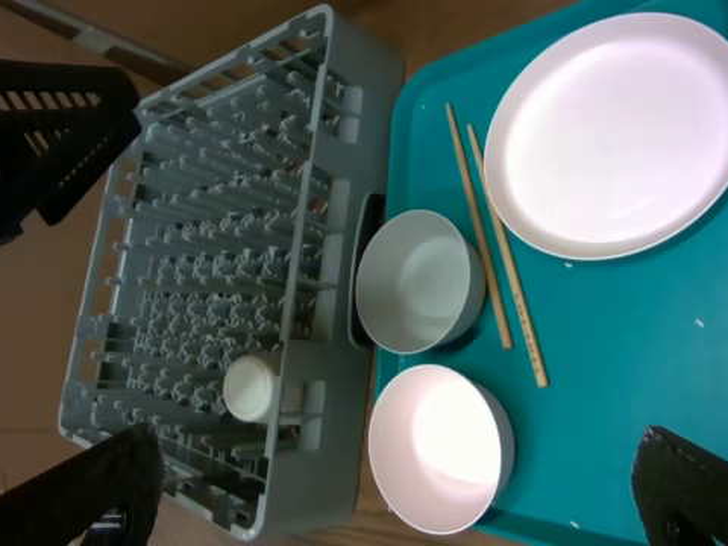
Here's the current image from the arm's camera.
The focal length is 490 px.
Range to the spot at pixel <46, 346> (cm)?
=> 85.6
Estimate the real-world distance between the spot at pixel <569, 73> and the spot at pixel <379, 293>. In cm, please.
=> 24.4
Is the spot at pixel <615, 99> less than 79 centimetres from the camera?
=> yes
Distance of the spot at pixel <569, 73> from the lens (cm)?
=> 38.3
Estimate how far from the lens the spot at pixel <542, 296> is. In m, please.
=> 0.373
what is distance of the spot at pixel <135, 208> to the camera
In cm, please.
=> 79.0
